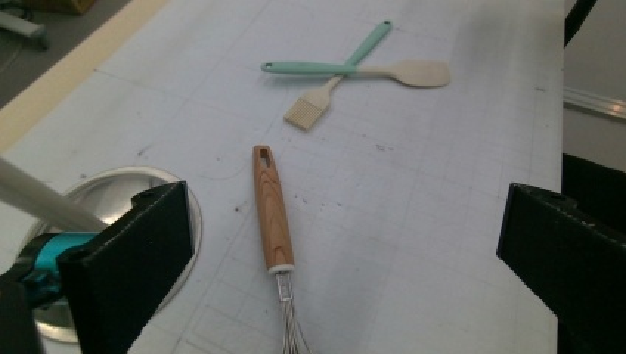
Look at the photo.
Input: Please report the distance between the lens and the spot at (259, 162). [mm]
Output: 286mm.
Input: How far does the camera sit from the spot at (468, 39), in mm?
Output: 392mm.
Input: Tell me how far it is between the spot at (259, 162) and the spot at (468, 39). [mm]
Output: 305mm.
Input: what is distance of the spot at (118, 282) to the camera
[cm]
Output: 6.3cm.
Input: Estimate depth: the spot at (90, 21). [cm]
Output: 145.1cm.
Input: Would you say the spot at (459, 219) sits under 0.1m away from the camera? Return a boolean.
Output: False
